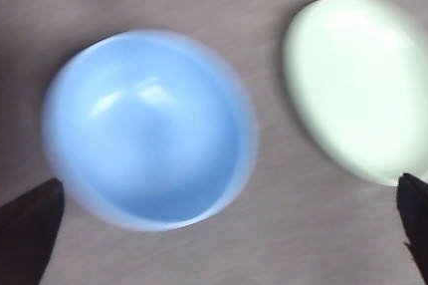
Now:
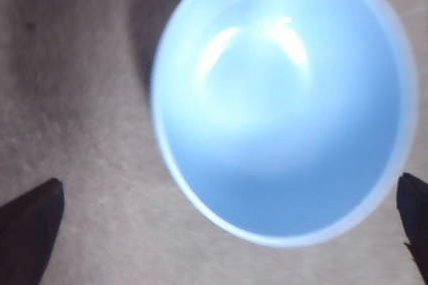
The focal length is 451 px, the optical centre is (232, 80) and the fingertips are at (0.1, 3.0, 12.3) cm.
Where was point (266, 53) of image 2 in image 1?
[142, 108]
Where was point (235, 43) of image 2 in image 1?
[117, 103]
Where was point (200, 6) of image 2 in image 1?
[82, 77]
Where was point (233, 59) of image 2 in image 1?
[118, 114]
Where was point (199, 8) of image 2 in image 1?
[82, 79]
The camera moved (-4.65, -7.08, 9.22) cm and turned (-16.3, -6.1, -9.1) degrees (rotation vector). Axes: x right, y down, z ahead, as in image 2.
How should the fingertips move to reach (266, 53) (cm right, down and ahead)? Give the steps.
In image 1: (142, 108)
Lens distortion: small
Corrected for the turn = (142, 108) rotated by (16.3, 6.1, 9.1) degrees = (196, -32)
Shift in y = -32 − 53 = -85 px
Pixels from centre = -32 − 80 = -112 px
Depth = (focal length × move down − pixels from centre × move ahead) / shift = (451 × (-7.08) − (-112) × 9.22) / (-85) = (-3193.08 − (-1032.64)) / (-85) = -2160.44 / (-85) = 25.4 cm
Right of the camera = (x − centre x) × depth / focal length = (266 − 232) × 25.4 / 451 = 1.9 cm
Down from the camera = (y − centre y) × depth / focal length = (53 − 80) × 25.4 / 451 = -1.5 cm
Offset = (right, down, depth) − fingertips = (1.9, -1.5, 25.4) − (0.1, 3.0, 12.3) = (1.8, -4.5, 13.1) cm
Would closing now pinch that exact spot? no
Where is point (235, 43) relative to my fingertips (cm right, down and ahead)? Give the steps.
In image 1: (117, 103)
Lens distortion: small
Corrected for the turn = (117, 103) rotated by (16.3, 6.1, 9.1) degrees = (172, -41)
Shift in y = -41 − 43 = -84 px
Pixels from centre = -41 − 80 = -121 px
Depth = (focal length × move down − pixels from centre × move ahead) / shift = (451 × (-7.08) − (-121) × 9.22) / (-84) = (-3193.08 − (-1115.62)) / (-84) = -2077.46 / (-84) = 24.7 cm
Right of the camera = (x − centre x) × depth / focal length = (235 − 232) × 24.7 / 451 = 0.2 cm
Down from the camera = (y − centre y) × depth / focal length = (43 − 80) × 24.7 / 451 = -2.0 cm
Offset = (right, down, depth) − fingertips = (0.2, -2.0, 24.7) − (0.1, 3.0, 12.3) = (0.1, -5.0, 12.4) cm
Would closing now pinch that exact spot? no
